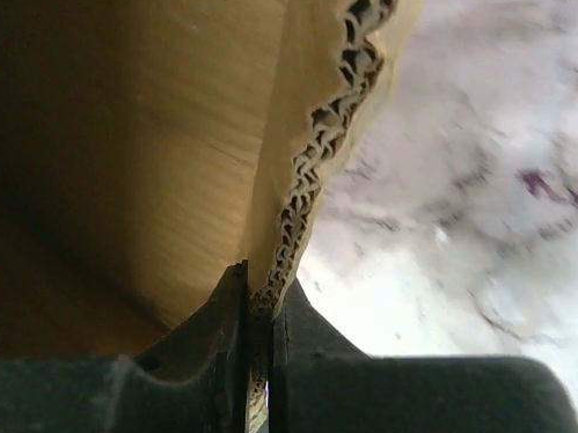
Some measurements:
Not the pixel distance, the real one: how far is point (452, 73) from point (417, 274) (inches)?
3.5 in
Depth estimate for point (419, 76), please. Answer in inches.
7.3 in
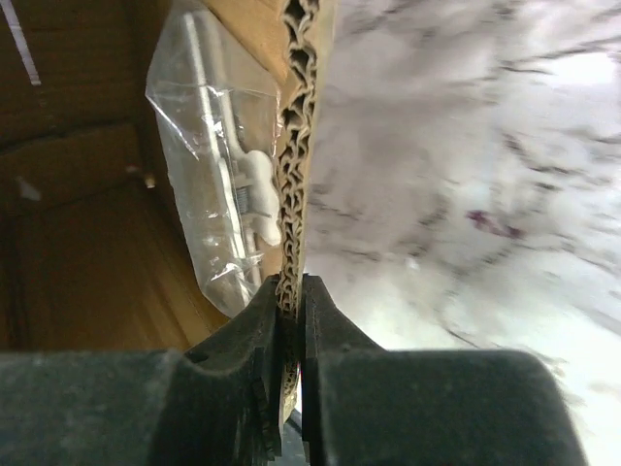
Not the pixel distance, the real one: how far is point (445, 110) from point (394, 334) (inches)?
5.0 in
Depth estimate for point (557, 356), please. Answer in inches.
6.1 in
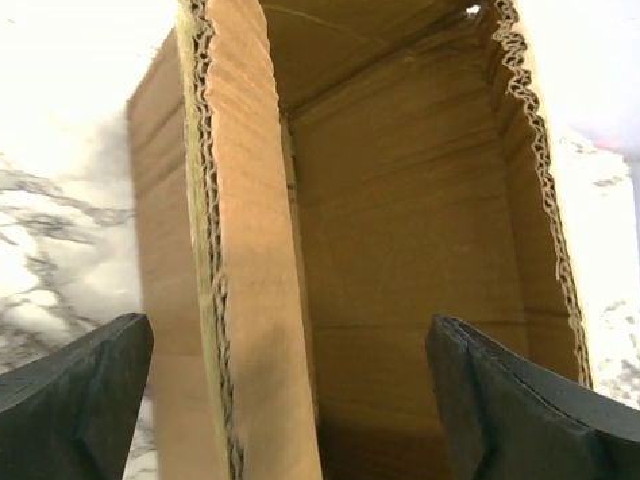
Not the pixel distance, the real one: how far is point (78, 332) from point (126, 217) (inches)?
3.2 in
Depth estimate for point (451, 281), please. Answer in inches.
11.6 in
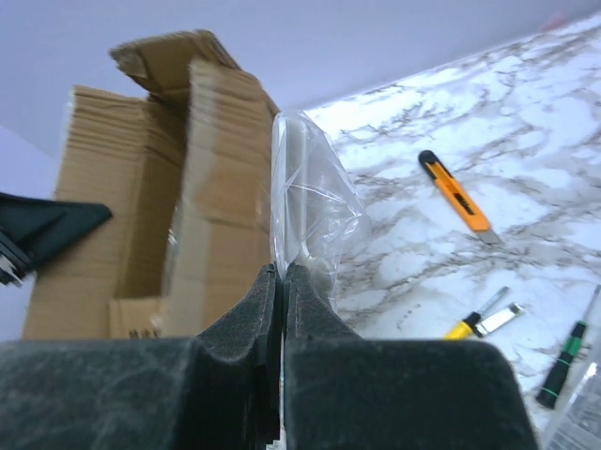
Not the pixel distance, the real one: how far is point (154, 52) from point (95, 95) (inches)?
3.2 in
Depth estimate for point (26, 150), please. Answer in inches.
33.3 in
